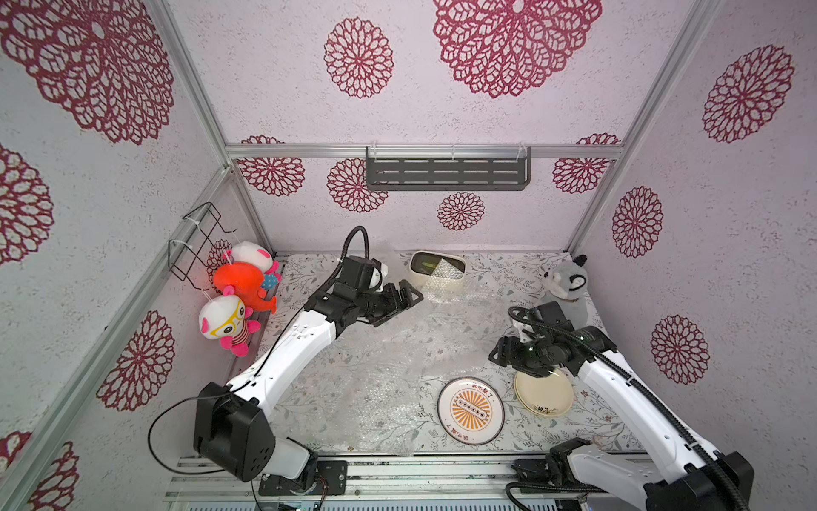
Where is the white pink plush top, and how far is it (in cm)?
(247, 251), 95.9 cm
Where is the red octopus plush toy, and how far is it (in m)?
(231, 274), 0.908 m
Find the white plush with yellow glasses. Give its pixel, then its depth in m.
(224, 317), 0.801 m
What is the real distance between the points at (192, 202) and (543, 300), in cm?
103.5
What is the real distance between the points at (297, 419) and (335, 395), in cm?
11.2
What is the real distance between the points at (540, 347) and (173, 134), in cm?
97.4
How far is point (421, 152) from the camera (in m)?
0.941
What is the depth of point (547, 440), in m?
0.814
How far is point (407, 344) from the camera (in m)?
0.983
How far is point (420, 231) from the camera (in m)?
1.216
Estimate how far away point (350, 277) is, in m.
0.613
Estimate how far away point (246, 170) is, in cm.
100.7
